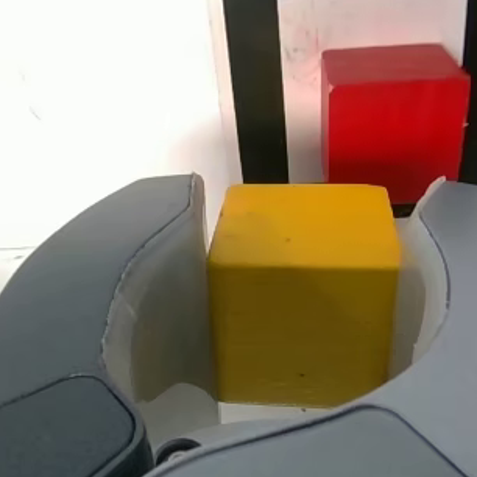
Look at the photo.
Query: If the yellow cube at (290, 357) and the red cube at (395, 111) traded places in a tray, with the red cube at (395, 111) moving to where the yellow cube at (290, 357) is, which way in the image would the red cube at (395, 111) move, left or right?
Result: Left
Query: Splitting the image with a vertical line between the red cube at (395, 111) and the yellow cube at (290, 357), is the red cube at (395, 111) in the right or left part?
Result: Right
